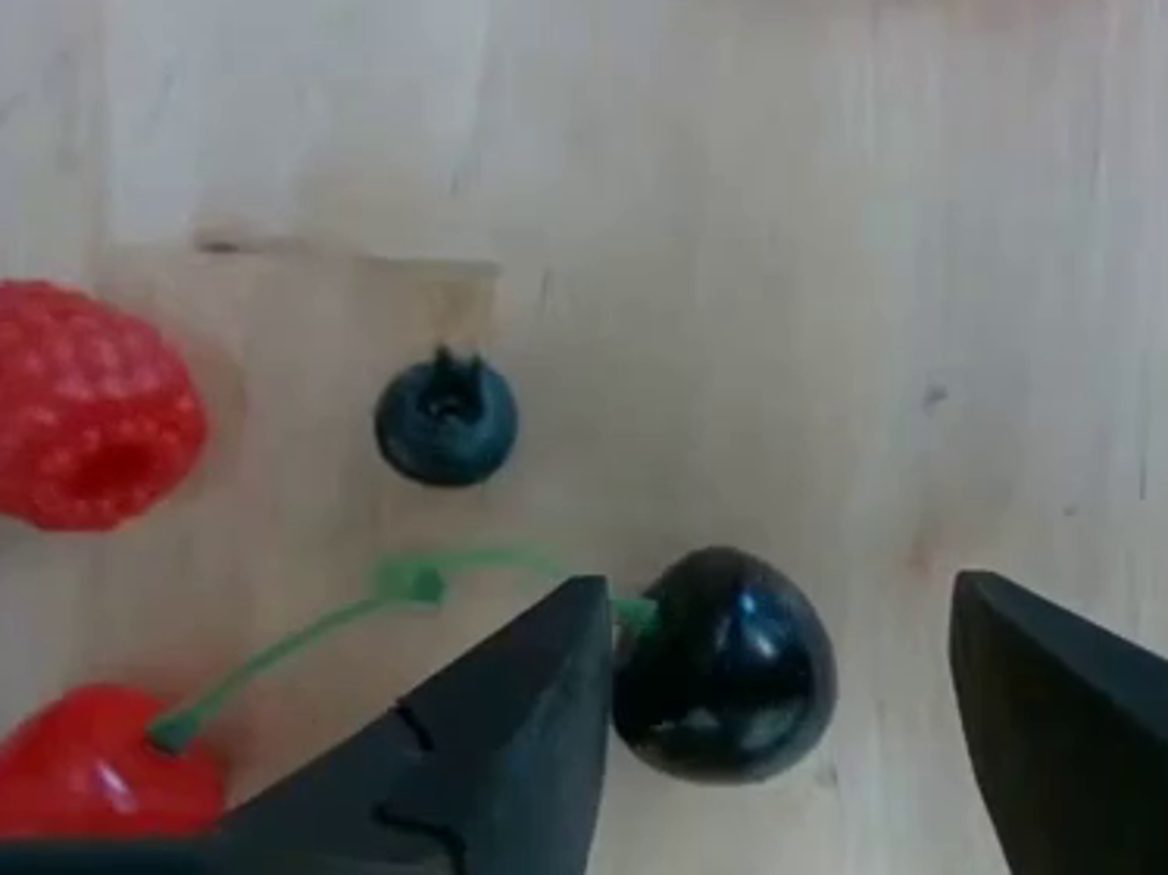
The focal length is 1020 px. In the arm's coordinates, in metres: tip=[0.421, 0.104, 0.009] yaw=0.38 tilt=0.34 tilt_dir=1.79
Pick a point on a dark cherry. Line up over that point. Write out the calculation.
Dark cherry: at (719, 660)
Spot straight below the gripper: (803, 631)
Error right in the picture ≈ -0.009 m
Error up in the picture ≈ -0.003 m
Picture right, in the arm's axes = (cos(yaw), sin(yaw)) = (cos(0.38), sin(0.38)) = (0.929, 0.371)
Picture up, in the arm's axes = (-sin(yaw), cos(yaw)) = (-0.371, 0.929)
Move = error right × picture right + error up × picture up = -0.009 × (0.929, 0.371) + (-0.003) × (-0.371, 0.929) = (-0.007, -0.006) m
New position = tip + move = (0.421, 0.104) + (-0.007, -0.006) = (0.414, 0.098) m
Length of the move = √((-0.007)² + (-0.006)²) = 0.009 m
Lined up before moving (within 0.02 m)? 0.009 < 0.02, so yes
